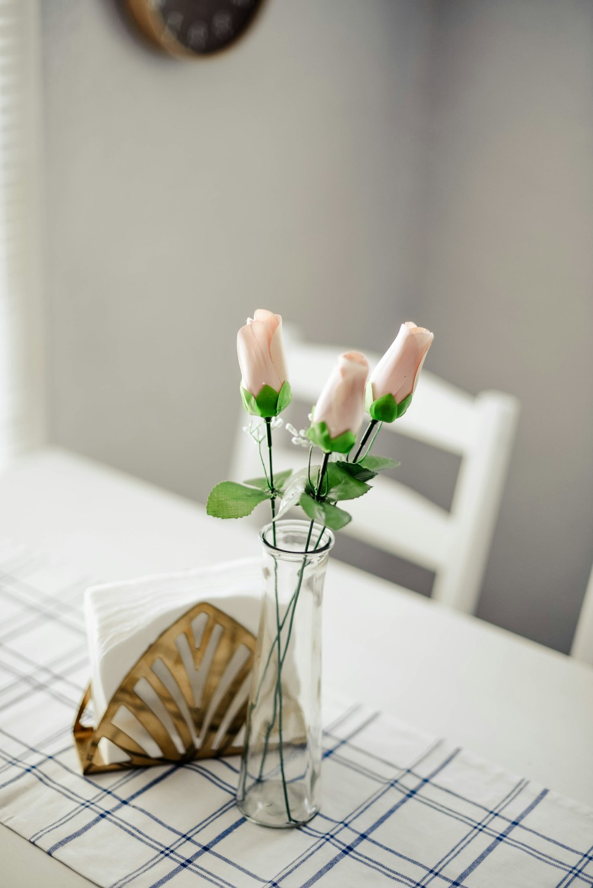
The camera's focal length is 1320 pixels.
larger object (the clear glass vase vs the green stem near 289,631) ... the green stem
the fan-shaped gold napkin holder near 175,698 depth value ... 896mm
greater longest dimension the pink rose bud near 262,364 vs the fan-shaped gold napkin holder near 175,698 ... the fan-shaped gold napkin holder
